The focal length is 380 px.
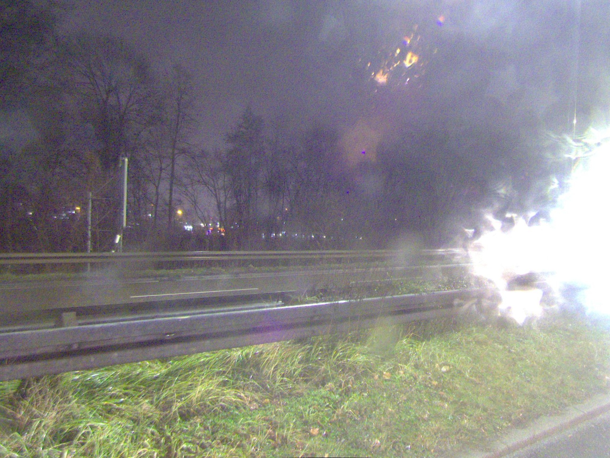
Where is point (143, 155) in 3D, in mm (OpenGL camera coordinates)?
(-15338, 6701, -37117)

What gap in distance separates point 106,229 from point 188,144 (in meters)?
30.2

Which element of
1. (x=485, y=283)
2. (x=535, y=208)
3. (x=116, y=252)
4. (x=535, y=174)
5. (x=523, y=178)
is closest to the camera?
(x=485, y=283)

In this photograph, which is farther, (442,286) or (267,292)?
(267,292)

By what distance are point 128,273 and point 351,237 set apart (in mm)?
13367

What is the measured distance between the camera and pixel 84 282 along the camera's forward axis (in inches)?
446

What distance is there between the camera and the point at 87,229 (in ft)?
41.7

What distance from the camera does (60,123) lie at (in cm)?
2205

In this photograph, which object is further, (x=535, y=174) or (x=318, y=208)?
(x=535, y=174)

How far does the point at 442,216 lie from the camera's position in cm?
2638

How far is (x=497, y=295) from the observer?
481 centimetres

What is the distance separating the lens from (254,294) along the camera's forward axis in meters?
8.39

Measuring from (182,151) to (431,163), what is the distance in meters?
29.3

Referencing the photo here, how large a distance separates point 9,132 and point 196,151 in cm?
2570

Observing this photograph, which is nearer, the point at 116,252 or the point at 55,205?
the point at 116,252

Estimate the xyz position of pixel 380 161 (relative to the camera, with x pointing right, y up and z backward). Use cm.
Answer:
(1067, 914, -5214)

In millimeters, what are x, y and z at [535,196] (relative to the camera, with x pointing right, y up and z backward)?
(22920, 3137, -35963)

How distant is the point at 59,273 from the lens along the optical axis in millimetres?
11517

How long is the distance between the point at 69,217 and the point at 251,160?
87.7 feet

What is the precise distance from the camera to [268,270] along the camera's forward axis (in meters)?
14.2

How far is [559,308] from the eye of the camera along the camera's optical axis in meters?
5.74

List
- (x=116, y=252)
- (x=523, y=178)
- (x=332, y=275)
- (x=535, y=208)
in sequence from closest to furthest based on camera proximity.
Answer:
(x=332, y=275)
(x=116, y=252)
(x=535, y=208)
(x=523, y=178)

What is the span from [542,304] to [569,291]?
1.93 feet
